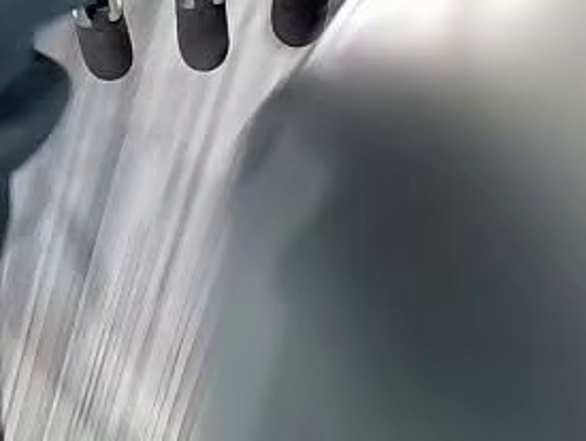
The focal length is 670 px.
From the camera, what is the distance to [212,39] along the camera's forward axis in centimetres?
17.3

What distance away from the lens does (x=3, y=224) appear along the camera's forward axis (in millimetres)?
70

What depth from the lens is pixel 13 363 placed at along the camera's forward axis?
2.913ft

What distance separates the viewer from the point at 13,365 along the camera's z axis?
88.9 cm

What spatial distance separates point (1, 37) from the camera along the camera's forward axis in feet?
0.193

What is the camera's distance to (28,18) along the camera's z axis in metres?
0.062

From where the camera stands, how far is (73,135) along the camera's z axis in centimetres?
77.6
